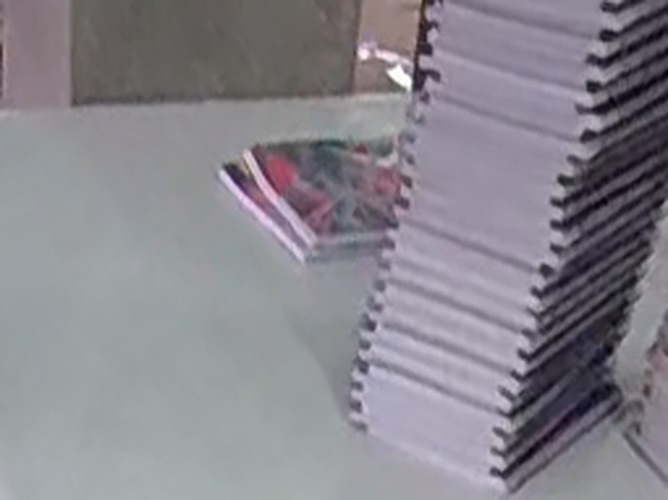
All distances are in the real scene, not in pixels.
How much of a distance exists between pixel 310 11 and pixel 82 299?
36.3cm

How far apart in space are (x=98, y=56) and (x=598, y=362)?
0.557m

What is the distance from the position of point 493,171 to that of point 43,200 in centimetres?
38.7

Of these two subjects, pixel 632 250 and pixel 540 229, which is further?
pixel 632 250

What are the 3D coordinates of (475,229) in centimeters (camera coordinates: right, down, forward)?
(6.4, -1.0, 70.8)

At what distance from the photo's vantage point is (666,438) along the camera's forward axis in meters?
0.761

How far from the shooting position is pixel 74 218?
0.990m

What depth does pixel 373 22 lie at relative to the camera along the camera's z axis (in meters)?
1.292

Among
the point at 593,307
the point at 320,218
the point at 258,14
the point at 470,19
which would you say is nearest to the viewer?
the point at 470,19

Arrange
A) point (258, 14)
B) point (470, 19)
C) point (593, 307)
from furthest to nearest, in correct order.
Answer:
point (258, 14) → point (593, 307) → point (470, 19)

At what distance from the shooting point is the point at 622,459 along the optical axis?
30.03 inches

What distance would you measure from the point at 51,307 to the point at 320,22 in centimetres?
38.2

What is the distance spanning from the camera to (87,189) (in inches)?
38.98

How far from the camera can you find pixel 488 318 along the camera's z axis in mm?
719

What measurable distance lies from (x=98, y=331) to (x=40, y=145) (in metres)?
0.164

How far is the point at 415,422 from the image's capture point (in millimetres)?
762

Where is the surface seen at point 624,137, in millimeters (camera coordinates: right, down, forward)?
(129, -51, 699)

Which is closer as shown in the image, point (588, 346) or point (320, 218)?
point (588, 346)

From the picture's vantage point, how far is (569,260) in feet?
2.325

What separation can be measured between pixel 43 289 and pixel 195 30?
11.64 inches

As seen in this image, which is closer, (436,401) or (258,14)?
(436,401)

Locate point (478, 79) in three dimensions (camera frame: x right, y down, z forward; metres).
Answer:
(0.064, -0.076, 0.692)

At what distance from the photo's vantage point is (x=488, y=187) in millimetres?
700
